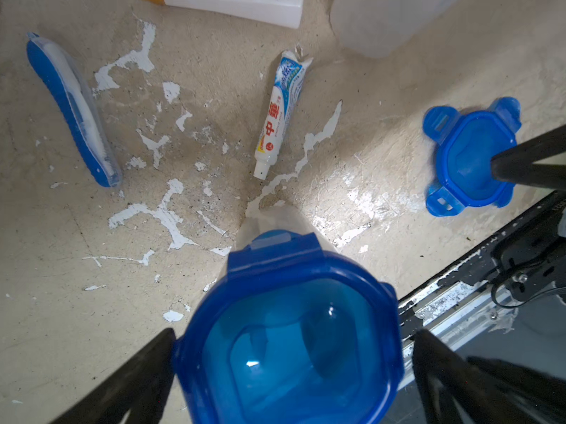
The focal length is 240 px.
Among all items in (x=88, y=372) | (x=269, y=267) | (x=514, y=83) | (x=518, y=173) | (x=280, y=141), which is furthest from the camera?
(x=88, y=372)

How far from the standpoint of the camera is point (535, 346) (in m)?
0.276

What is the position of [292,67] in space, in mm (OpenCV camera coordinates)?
(8, -108, 188)

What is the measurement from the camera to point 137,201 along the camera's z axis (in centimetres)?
21.5

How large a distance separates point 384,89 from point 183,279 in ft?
0.819

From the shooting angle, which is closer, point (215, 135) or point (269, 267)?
point (269, 267)

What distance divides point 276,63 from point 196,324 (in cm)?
19.7

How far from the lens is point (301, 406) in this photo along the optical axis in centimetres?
8.9

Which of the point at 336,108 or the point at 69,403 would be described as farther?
the point at 69,403

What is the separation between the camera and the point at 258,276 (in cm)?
7.7

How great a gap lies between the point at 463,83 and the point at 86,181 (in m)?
0.348

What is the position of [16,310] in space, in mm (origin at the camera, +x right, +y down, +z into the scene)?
(-235, 81, 225)

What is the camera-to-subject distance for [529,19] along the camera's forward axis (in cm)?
21.0

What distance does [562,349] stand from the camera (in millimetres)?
281

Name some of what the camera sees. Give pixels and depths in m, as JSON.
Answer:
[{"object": "blue clip lid", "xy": [292, 330], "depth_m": 0.085}, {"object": "toothbrush", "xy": [72, 109], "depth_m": 0.185}, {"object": "toothpaste tube", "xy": [279, 117], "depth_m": 0.193}]

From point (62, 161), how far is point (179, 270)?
0.411 ft

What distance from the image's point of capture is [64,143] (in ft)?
0.664

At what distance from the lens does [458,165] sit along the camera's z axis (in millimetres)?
219
